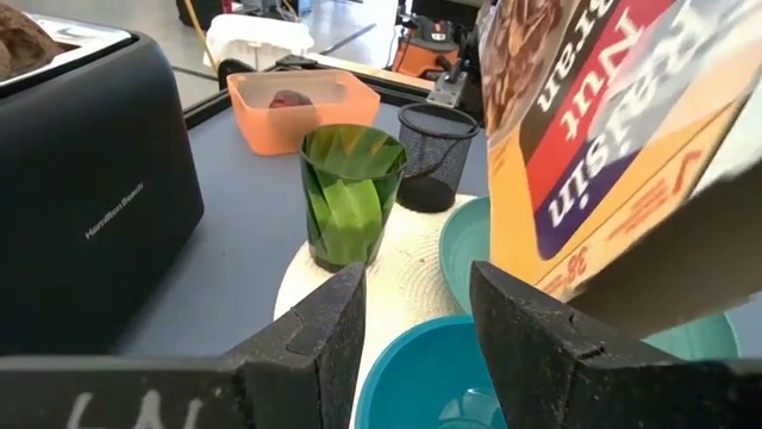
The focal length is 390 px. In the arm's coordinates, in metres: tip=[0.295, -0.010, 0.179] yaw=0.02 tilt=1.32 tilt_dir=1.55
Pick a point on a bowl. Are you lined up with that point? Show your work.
Bowl: at (430, 381)
Where the gripper would land if lowered straight down: below the picture
Offset right in the picture ≈ 0.045 m
Offset up in the picture ≈ 0.070 m
Picture right, in the arm's axes = (cos(yaw), sin(yaw)) = (cos(0.02), sin(0.02)) = (1.000, 0.020)
Picture up, in the arm's axes = (-sin(yaw), cos(yaw)) = (-0.020, 1.000)
Move = offset right × picture right + offset up × picture up = 0.045 × (1.000, 0.020) + 0.070 × (-0.020, 1.000) = (0.044, 0.071) m
Target = tip + move = (0.295, -0.010) + (0.044, 0.071) = (0.339, 0.061) m
Length of the move = √(0.044² + 0.071²) = 0.084 m
Lined up (within 0.02 m)? 0.084 ≥ 0.02, so no
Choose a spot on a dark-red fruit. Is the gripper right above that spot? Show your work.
Dark-red fruit: at (286, 101)
Where the gripper would land if lowered straight down: below the picture
Offset right in the picture ≈ -0.124 m
Offset up in the picture ≈ 0.419 m
Picture right, in the arm's axes = (cos(yaw), sin(yaw)) = (cos(0.02), sin(0.02)) = (1.000, 0.020)
Picture up, in the arm's axes = (-sin(yaw), cos(yaw)) = (-0.020, 1.000)
Move = offset right × picture right + offset up × picture up = -0.124 × (1.000, 0.020) + 0.419 × (-0.020, 1.000) = (-0.132, 0.417) m
Target = tip + move = (0.295, -0.010) + (-0.132, 0.417) = (0.163, 0.407) m
Length of the move = √((-0.132)² + 0.417²) = 0.437 m
Lined up (within 0.02 m)? 0.437 ≥ 0.02, so no
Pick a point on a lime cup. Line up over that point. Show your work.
Lime cup: at (351, 190)
Where the gripper would land if lowered straight down: below the picture
Offset right in the picture ≈ -0.024 m
Offset up in the picture ≈ 0.175 m
Picture right, in the arm's axes = (cos(yaw), sin(yaw)) = (cos(0.02), sin(0.02)) = (1.000, 0.020)
Picture up, in the arm's axes = (-sin(yaw), cos(yaw)) = (-0.020, 1.000)
Move = offset right × picture right + offset up × picture up = -0.024 × (1.000, 0.020) + 0.175 × (-0.020, 1.000) = (-0.028, 0.175) m
Target = tip + move = (0.295, -0.010) + (-0.028, 0.175) = (0.267, 0.165) m
Length of the move = √((-0.028)² + 0.175²) = 0.177 m
Already lined up (within 0.02 m)? 0.177 ≥ 0.02, so no
